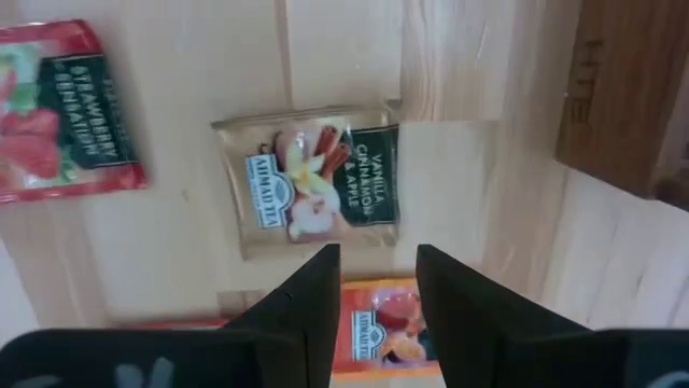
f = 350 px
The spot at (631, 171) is 4.1 cm above the table.
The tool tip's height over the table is 5.2 cm.
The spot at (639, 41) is 3.2 cm above the table.
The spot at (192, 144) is 0.0 cm above the table.
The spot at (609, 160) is 3.1 cm above the table.
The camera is 14.8 cm above the table.
